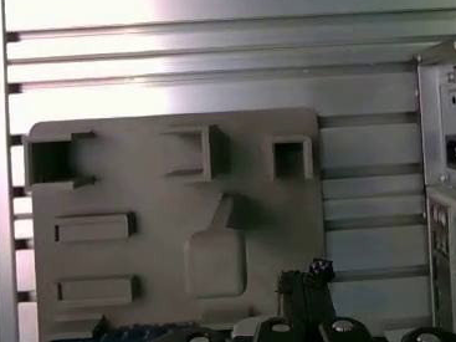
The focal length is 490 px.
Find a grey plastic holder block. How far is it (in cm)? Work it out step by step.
Pixel: (200, 205)
Opposite edges: (35, 257), (323, 234)
Span in the image = sqrt((323 - 35)^2 + (257 - 234)^2) = 289 px
Actual span: about 21.8 cm
Depth = focal length * actual span / span in the image = 490 * 21.8 / 289 = 37.0 cm
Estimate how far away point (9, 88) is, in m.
0.382
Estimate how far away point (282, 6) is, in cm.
38.4
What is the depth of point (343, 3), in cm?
38.5
